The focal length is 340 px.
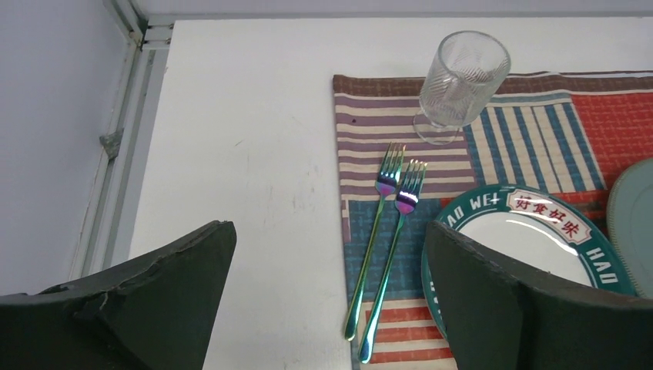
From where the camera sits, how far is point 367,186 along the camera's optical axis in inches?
14.61

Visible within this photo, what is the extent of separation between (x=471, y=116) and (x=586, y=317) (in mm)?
311

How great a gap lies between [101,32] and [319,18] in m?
0.30

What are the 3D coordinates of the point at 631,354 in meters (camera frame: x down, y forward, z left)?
(0.025, 0.051, -0.046)

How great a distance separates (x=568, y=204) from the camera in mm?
343

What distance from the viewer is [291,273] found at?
332mm

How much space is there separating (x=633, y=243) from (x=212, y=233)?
1.371 ft

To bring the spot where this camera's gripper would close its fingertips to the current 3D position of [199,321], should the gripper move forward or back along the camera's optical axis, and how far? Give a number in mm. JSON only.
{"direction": "back", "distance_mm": 36}

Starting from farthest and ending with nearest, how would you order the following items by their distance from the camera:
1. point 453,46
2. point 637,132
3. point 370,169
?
1. point 637,132
2. point 370,169
3. point 453,46

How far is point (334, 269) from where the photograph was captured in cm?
33.4

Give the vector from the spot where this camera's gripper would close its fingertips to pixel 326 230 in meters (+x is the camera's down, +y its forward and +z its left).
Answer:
(0.025, 0.202, 0.003)

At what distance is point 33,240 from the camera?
1.106 feet

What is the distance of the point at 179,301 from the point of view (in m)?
0.10

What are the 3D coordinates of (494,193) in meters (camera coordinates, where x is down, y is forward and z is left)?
(0.006, 0.350, -0.172)

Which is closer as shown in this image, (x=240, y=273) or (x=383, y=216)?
(x=240, y=273)

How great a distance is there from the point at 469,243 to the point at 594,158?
1.265ft

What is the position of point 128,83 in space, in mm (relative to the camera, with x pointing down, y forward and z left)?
(-147, 466, 286)

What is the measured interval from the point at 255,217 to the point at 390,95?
0.23 metres

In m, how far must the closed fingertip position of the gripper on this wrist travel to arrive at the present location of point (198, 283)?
0.06

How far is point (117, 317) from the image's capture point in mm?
70

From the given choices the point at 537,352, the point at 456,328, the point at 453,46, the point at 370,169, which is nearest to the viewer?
the point at 537,352

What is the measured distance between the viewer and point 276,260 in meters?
0.34

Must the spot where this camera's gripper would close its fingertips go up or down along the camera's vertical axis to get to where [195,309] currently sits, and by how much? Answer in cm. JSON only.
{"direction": "down", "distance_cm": 2.1}

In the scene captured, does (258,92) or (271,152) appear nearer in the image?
(271,152)

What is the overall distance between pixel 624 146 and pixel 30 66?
0.67 metres

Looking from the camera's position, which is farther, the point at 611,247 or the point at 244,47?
the point at 244,47

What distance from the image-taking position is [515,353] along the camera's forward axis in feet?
0.25
